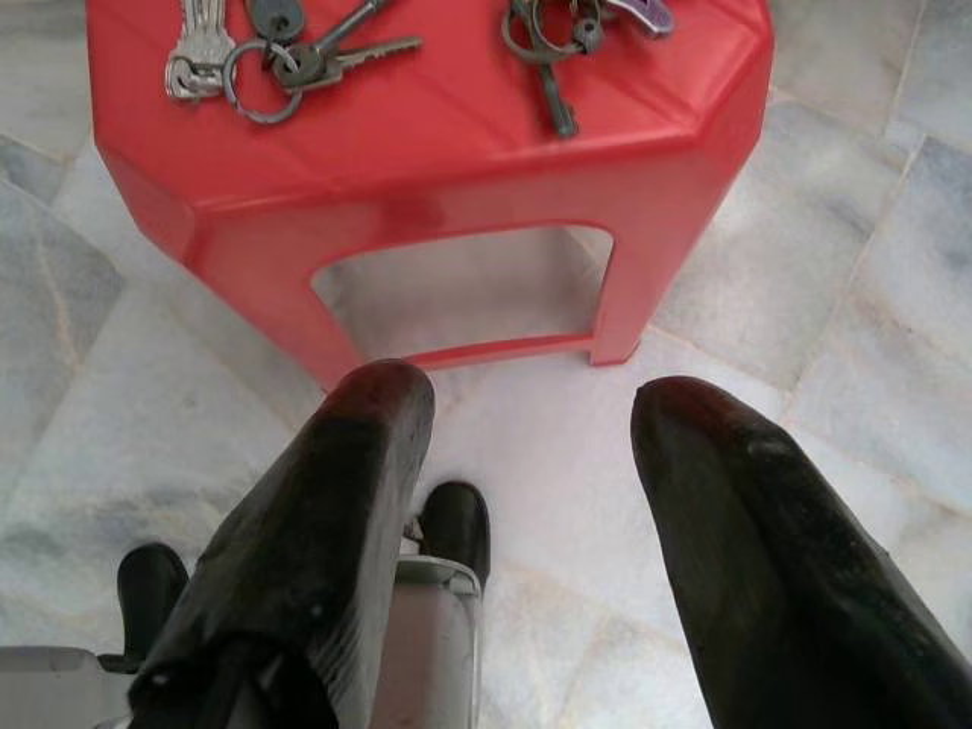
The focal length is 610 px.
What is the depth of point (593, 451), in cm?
64.0
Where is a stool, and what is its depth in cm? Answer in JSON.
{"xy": [433, 145], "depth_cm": 22.3}
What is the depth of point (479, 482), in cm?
63.9
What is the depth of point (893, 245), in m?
0.669
